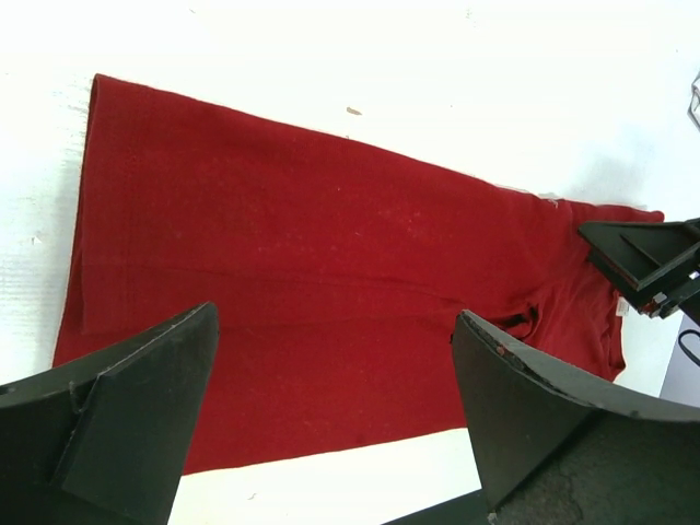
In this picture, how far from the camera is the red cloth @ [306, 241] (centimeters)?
28.2 cm.
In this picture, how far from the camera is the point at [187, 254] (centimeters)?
24.3 cm.
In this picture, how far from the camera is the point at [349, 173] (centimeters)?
28.9 cm.
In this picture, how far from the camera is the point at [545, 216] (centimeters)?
41.3 cm.
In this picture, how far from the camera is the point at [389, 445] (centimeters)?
37.7 cm.
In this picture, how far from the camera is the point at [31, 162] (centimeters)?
19.9 cm.
